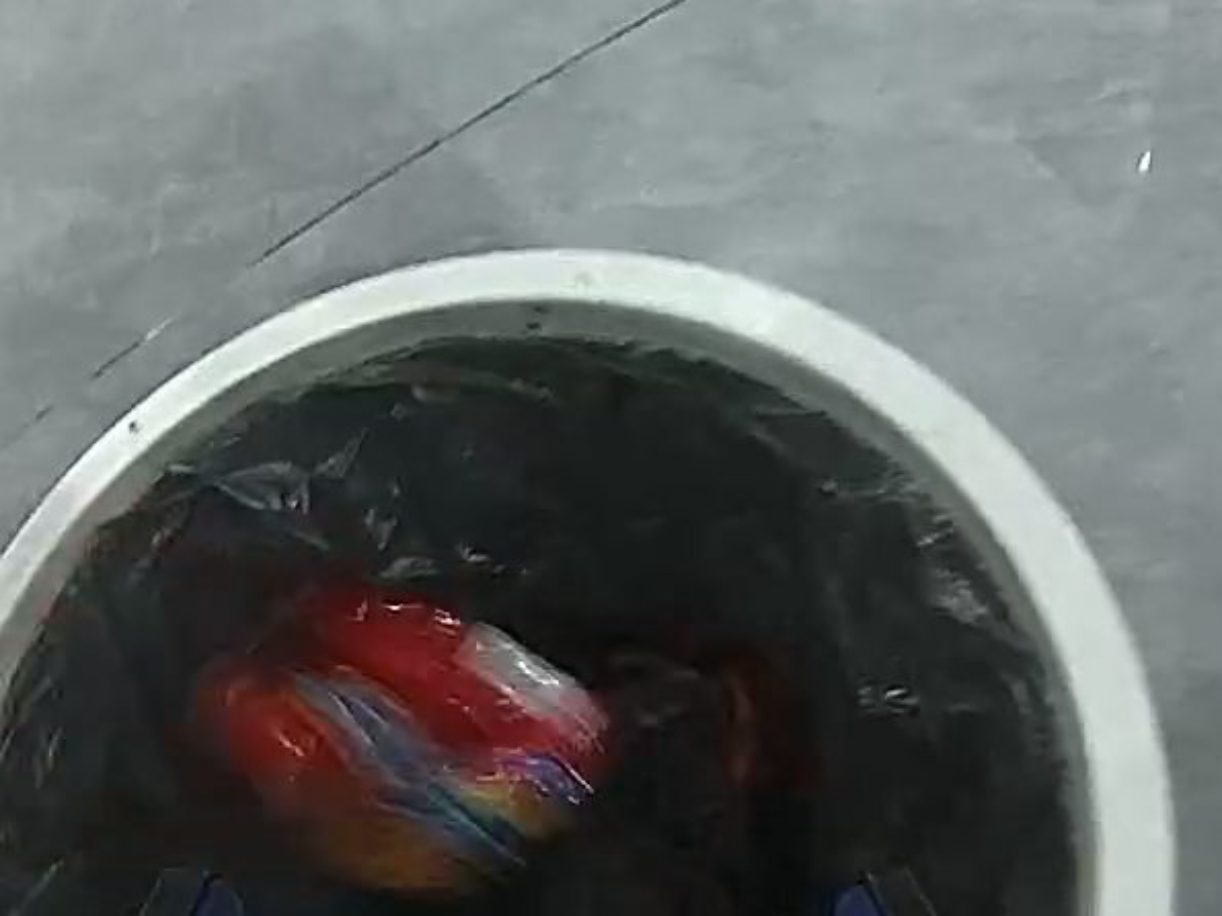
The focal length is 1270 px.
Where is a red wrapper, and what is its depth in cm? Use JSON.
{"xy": [403, 738], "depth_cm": 30.6}
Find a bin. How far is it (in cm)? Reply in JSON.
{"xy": [537, 272], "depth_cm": 26.5}
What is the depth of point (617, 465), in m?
0.303
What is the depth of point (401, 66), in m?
0.692
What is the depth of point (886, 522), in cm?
24.4
